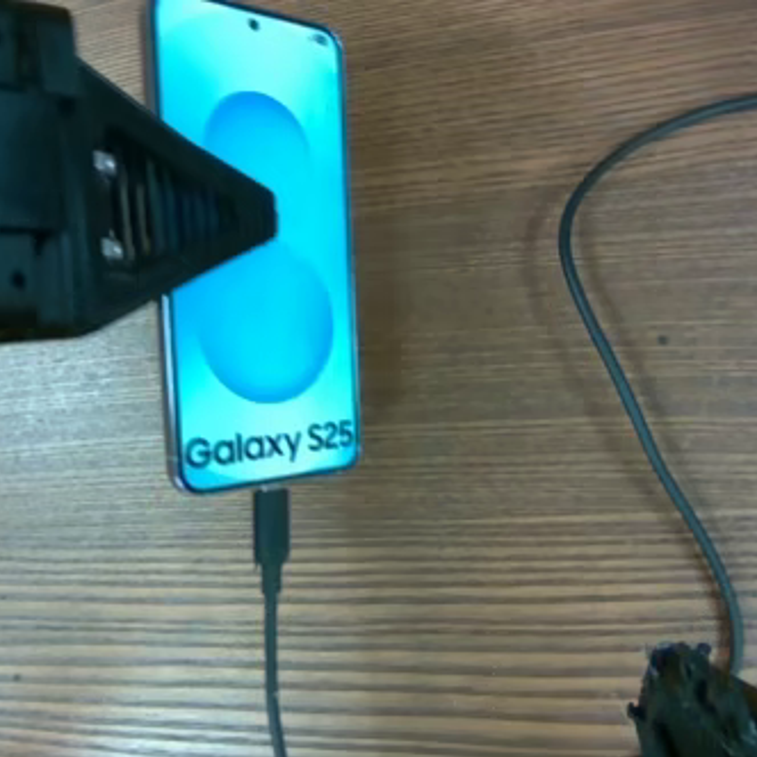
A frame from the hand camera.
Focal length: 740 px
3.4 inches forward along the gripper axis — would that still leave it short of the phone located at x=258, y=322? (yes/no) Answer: Yes.
